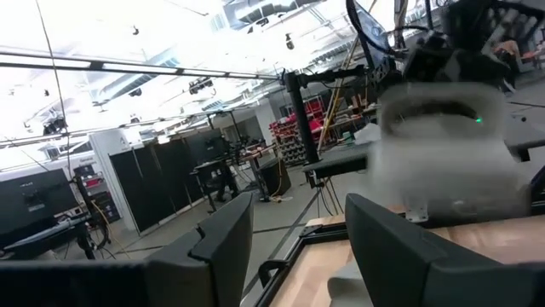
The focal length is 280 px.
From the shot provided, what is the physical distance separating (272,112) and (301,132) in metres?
4.611

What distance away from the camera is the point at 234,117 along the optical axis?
5682mm

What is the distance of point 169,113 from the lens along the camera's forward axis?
5417 millimetres

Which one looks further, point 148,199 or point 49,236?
point 148,199

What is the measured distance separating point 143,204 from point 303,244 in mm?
5088

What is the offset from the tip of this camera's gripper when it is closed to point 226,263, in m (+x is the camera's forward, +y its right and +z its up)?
(-0.041, -0.022, -0.008)

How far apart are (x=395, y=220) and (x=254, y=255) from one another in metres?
3.291

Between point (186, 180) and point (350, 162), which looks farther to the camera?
point (186, 180)

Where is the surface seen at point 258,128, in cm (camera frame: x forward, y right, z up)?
(575.4, -34.3, 57.3)

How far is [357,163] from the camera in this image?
1085 mm

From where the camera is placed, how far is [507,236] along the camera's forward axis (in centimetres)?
54.8

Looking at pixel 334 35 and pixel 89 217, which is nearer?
pixel 89 217

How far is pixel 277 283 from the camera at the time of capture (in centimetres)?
65.0

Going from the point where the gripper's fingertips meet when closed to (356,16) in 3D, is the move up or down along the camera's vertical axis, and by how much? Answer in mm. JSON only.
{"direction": "up", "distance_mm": 466}

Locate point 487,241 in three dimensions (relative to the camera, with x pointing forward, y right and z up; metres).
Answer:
(0.554, 0.431, -0.174)

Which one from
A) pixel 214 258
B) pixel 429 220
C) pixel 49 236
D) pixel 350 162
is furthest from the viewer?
pixel 49 236

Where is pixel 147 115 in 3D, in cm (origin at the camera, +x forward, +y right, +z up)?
(529.9, -245.1, 77.7)

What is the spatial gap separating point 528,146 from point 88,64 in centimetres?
338.3

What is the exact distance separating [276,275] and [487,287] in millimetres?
694

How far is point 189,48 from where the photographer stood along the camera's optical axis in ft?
14.906

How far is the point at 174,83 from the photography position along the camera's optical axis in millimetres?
5426

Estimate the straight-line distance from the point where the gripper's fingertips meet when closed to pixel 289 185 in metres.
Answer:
5.454

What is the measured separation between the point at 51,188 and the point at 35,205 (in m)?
0.196

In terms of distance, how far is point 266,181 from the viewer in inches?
208.98

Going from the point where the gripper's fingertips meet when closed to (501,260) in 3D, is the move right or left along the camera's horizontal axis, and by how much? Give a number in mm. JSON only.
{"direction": "right", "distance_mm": 399}

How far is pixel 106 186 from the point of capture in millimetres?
5075

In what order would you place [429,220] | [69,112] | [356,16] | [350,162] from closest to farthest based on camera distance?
[429,220], [356,16], [350,162], [69,112]
